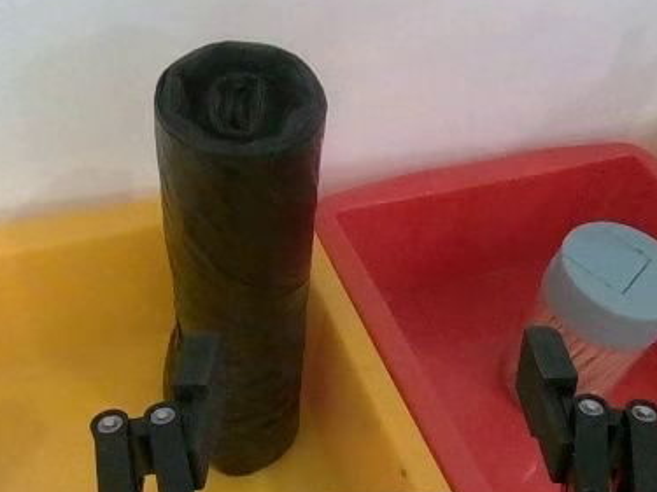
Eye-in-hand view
Does the garbage bag at (239, 263) measure less than 3 centimeters from side to side? (Y/N)
N.
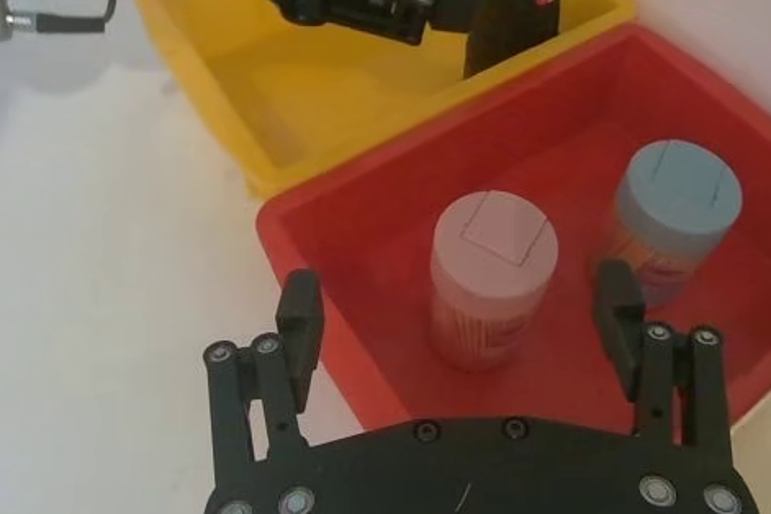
Does the pink-lidded jar at (493, 270) measure less than 8 centimeters from side to side? (Y/N)
Y.
